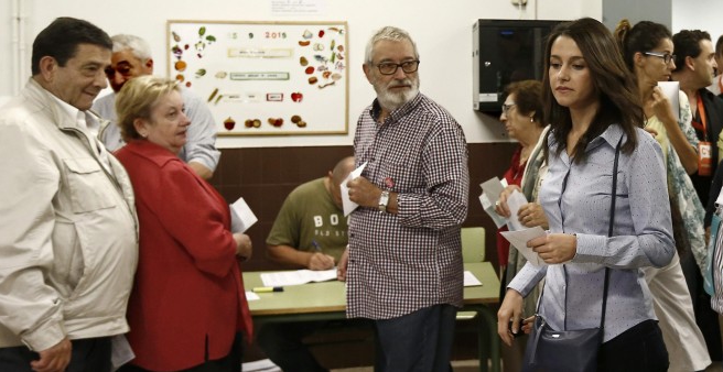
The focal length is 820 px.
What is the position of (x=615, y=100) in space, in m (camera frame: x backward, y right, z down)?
(-2.27, 0.70, -0.23)

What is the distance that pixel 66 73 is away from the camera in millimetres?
2734

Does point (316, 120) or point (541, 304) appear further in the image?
point (316, 120)

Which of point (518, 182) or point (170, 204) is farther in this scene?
point (518, 182)

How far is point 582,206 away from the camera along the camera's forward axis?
7.39 ft

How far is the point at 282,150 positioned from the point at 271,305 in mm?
1815

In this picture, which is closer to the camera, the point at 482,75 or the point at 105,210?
the point at 105,210

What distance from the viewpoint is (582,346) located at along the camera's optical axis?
7.18 ft

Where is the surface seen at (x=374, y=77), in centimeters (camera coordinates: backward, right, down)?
(-329, 5, -43)

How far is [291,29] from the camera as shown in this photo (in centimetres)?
520

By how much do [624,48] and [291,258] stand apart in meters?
1.97

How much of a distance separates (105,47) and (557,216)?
1620 millimetres

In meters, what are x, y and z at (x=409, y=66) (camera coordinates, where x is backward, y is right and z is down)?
(-3.26, 0.19, -0.47)

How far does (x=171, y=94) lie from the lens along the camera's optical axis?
3111mm

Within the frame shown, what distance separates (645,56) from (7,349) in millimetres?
2793

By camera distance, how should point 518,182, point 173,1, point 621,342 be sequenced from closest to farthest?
point 621,342 < point 518,182 < point 173,1

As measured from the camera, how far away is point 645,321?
223 centimetres

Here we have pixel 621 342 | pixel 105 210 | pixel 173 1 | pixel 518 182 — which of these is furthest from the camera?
pixel 173 1

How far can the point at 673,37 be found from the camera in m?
4.58

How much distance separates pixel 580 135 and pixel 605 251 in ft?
1.20

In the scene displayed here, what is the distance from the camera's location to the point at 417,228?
10.4ft

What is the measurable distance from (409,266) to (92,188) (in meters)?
1.21

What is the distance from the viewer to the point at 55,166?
2.54 metres
